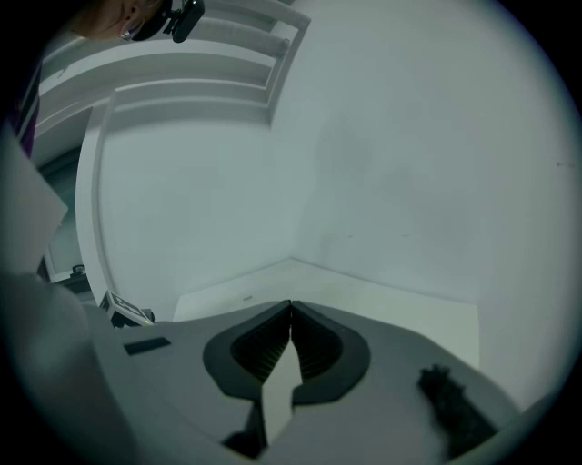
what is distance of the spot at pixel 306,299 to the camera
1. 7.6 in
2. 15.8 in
2.
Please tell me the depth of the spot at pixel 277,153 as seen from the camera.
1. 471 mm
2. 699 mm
2.
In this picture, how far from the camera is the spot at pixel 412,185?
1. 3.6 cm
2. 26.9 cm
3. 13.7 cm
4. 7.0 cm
2.
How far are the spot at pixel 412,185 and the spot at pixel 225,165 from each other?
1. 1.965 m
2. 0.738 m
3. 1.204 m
2.
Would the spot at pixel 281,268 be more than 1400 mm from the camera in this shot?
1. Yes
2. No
2.
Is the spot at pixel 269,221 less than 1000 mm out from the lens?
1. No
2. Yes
2.
